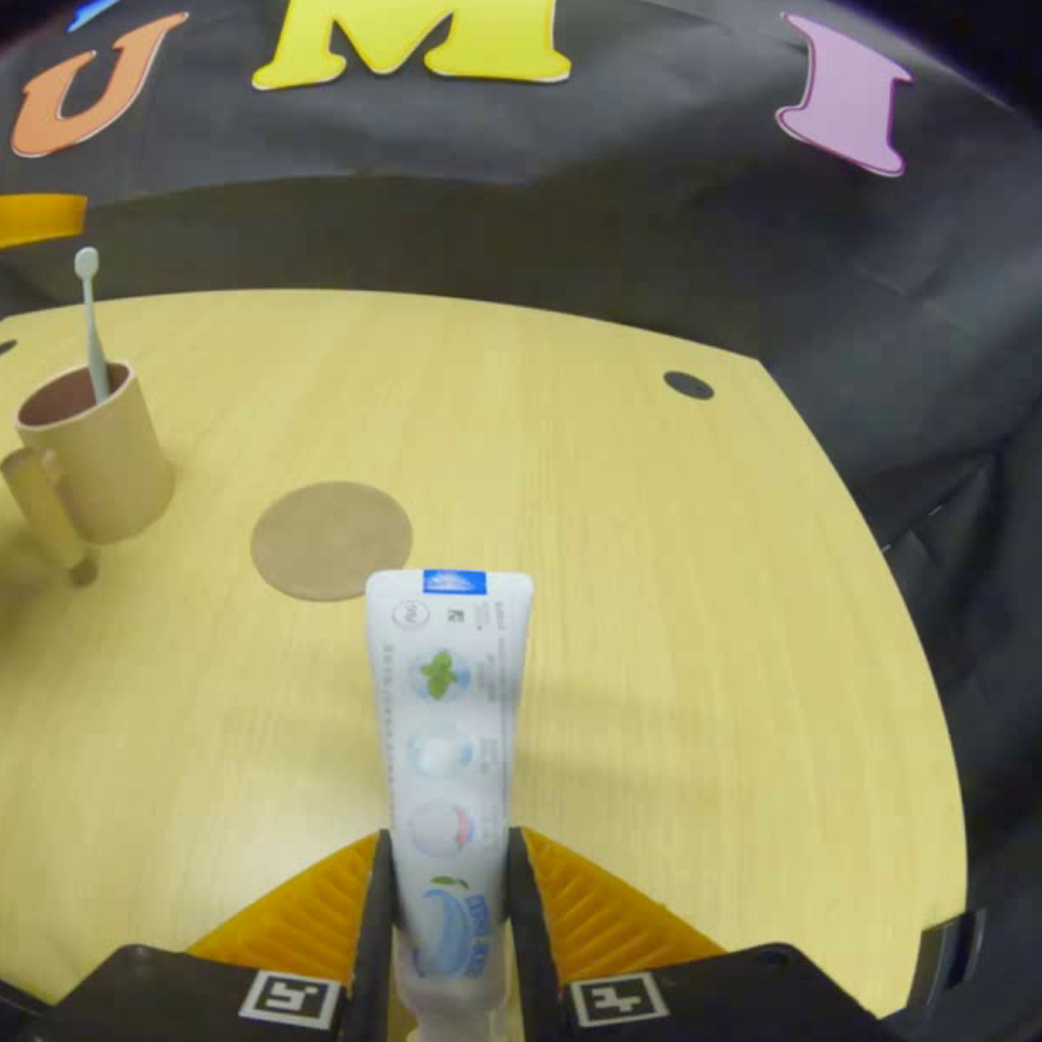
which farther the round brown coaster vs the white toothpaste tube ... round brown coaster
object width the round brown coaster (inches) ... 3.7
point-to-point distance the round brown coaster at pixel 331,534–the white toothpaste tube at pixel 445,615 (inches) ... 8.3
